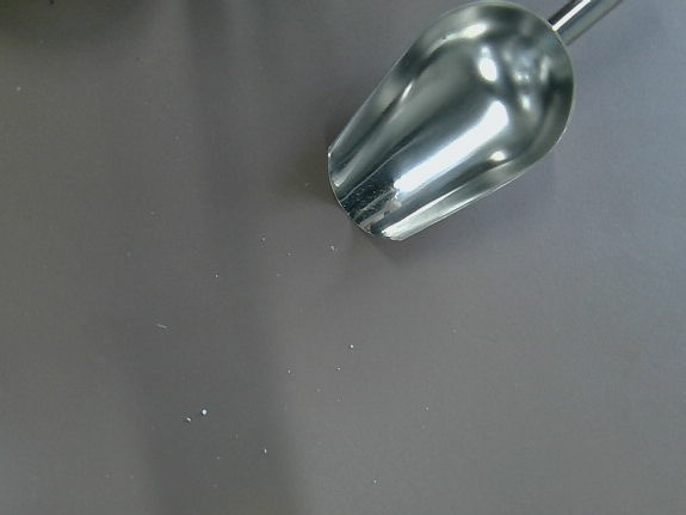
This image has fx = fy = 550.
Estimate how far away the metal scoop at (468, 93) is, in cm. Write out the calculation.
Physical size ≈ 9.4 cm
Edge pixels: (414, 44), (540, 158)
Size in the image = √((540 − 414)² + (158 − 44)²) = 170 px
Depth = focal length × physical size ÷ size in the image = 550 × 9.4 ÷ 170 = 30.4 cm
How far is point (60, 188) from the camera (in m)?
0.348
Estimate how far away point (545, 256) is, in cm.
34.3
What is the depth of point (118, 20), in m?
0.345
